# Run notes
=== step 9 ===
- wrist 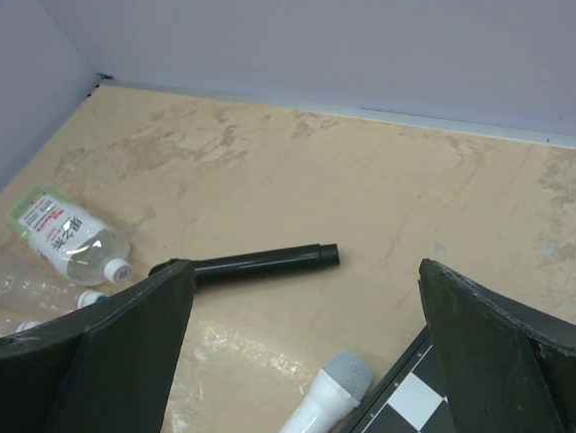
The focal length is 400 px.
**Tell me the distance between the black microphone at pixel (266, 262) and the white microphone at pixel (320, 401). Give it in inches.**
Approx. 6.6 inches.

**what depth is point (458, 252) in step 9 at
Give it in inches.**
Approx. 16.9 inches.

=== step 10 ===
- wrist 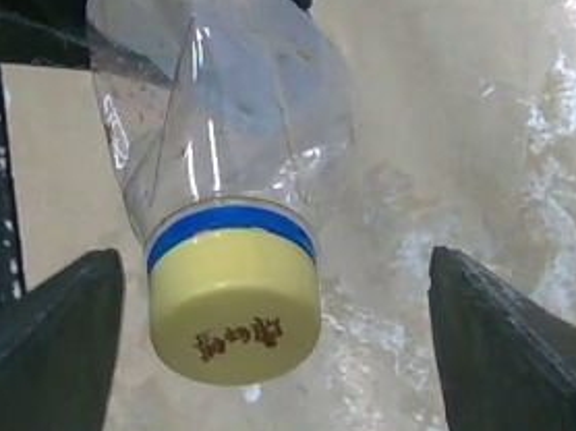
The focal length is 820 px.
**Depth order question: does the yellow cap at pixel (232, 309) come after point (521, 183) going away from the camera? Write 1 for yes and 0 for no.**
0

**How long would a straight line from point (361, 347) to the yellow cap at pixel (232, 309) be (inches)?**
Approx. 8.5 inches.

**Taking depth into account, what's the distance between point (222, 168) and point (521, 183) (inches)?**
Approx. 8.3 inches.

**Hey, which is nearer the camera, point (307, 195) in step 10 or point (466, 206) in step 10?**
Point (307, 195) in step 10.

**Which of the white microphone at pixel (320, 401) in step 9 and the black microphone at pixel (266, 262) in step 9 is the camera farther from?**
The black microphone.

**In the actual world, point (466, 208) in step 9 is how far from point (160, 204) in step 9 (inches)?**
Approx. 17.1 inches.

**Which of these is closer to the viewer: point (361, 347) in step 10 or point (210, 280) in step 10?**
Point (210, 280) in step 10.

